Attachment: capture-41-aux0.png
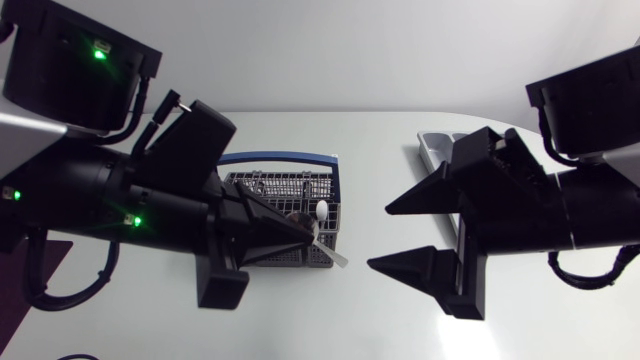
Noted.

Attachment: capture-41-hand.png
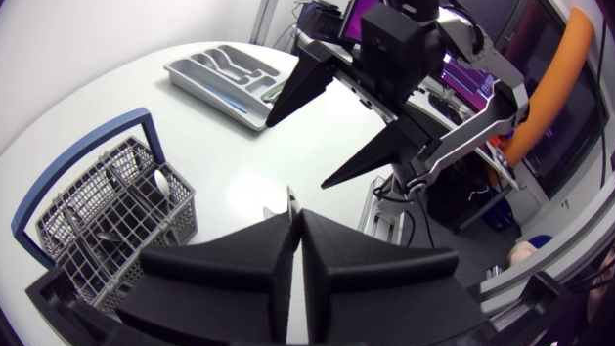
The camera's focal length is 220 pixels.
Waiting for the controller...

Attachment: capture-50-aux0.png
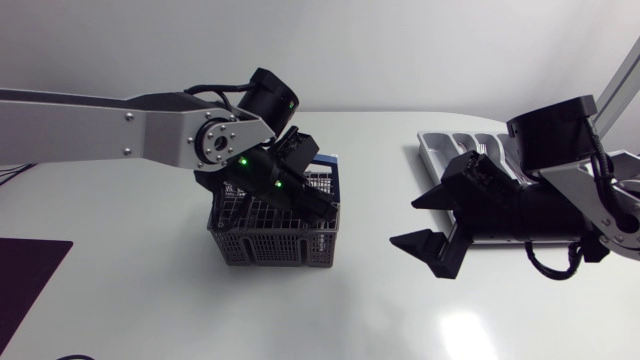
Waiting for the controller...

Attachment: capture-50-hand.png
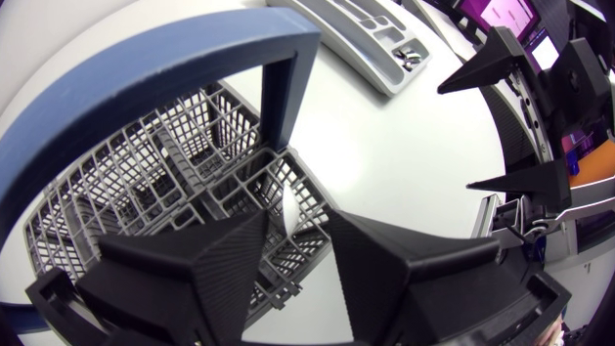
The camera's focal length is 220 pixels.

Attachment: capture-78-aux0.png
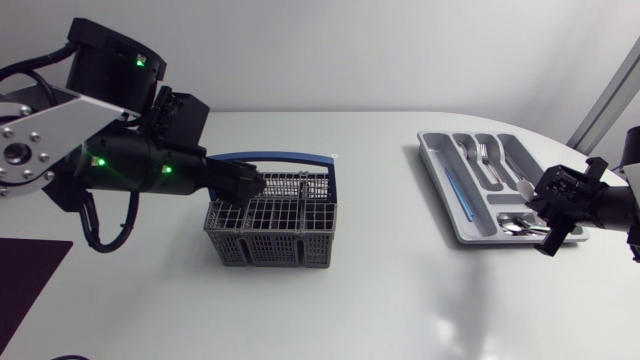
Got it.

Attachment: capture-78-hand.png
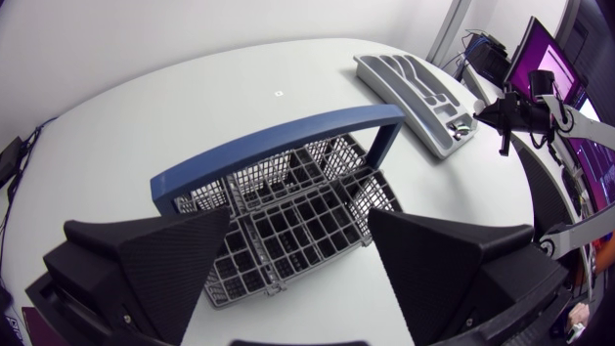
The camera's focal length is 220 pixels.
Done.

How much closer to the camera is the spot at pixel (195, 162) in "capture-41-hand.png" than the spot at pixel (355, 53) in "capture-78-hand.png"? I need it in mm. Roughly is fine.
266
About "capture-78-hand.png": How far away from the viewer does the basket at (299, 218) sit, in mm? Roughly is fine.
213
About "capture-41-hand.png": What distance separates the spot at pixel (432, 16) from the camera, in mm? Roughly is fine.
149
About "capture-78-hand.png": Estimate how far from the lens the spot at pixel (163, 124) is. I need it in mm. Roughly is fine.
387
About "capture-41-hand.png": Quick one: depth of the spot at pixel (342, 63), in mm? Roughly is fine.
184
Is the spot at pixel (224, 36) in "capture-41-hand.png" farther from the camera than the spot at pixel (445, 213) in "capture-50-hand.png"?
Yes
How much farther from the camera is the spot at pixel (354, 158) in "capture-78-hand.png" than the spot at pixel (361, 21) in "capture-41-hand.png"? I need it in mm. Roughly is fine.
121
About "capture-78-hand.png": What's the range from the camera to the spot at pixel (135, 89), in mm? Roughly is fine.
432
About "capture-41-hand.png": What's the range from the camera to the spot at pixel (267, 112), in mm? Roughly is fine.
547
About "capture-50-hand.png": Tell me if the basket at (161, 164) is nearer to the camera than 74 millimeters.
No
